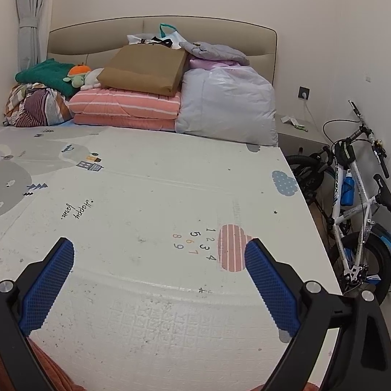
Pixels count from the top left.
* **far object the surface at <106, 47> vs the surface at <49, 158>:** the surface at <106, 47>
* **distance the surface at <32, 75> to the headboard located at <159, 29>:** 34 inches
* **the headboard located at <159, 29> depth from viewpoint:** 44 inches
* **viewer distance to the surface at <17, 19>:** 31 inches
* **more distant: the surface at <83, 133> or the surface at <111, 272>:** the surface at <83, 133>
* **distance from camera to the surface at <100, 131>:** 39 inches
